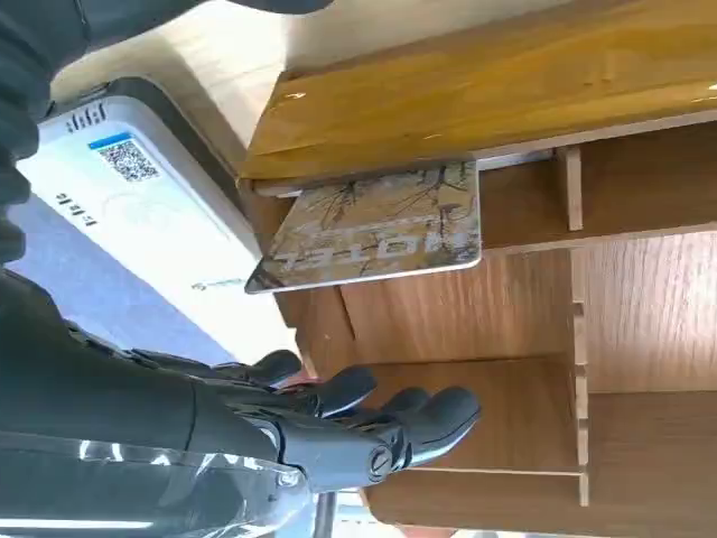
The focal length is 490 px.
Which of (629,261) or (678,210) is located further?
(629,261)

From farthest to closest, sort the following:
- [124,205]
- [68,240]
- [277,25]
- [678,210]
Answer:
1. [68,240]
2. [124,205]
3. [277,25]
4. [678,210]

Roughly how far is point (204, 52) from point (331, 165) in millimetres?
88

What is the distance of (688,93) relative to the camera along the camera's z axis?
118 millimetres

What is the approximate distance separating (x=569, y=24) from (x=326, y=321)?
13.9 centimetres

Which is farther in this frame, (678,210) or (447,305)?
(447,305)

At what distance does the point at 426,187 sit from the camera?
12.8cm

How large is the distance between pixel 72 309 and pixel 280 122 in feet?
7.437

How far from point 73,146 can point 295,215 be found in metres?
0.123

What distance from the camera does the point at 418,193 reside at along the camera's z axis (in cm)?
12.7

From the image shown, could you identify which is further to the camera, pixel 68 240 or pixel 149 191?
pixel 68 240

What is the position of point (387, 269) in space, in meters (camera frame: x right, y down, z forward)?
(0.006, 0.000, 0.101)

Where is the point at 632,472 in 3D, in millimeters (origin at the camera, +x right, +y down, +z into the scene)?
(115, 86, 203)

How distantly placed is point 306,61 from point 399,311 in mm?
112

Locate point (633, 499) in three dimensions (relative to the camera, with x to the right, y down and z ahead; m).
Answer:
(0.112, 0.094, 0.197)

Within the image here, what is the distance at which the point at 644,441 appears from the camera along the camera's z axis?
20.9cm

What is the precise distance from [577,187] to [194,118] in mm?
164

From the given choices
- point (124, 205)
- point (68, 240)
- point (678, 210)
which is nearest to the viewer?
point (678, 210)

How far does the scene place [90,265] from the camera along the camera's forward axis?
1753 millimetres

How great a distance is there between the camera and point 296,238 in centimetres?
12.4

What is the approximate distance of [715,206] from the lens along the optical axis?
0.131m

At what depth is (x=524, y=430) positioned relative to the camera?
0.663 feet

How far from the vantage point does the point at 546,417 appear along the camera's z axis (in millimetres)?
203
